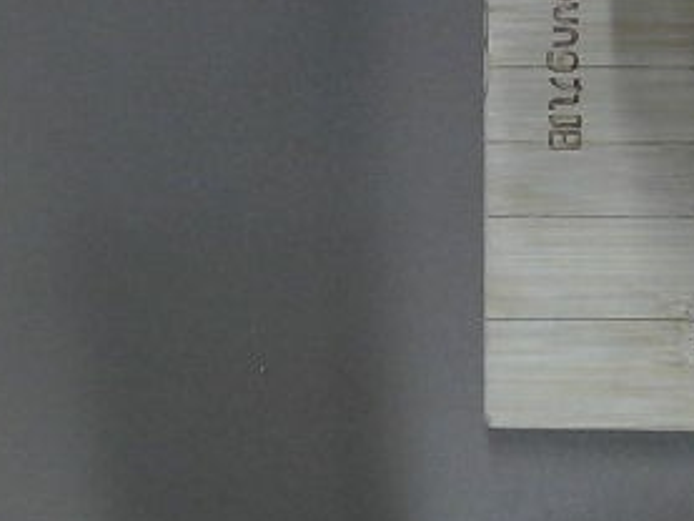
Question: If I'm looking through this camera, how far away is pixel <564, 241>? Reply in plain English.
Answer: The depth of pixel <564, 241> is 34.4 centimetres.

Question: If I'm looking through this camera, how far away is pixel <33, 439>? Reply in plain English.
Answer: The depth of pixel <33, 439> is 38.4 centimetres.

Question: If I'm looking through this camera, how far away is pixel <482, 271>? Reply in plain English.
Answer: The depth of pixel <482, 271> is 35.8 centimetres.

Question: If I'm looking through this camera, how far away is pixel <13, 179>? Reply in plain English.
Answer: The depth of pixel <13, 179> is 38.2 centimetres.

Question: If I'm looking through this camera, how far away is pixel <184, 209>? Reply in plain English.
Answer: The depth of pixel <184, 209> is 37.3 centimetres.

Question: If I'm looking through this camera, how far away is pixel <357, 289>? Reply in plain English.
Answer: The depth of pixel <357, 289> is 36.5 centimetres.

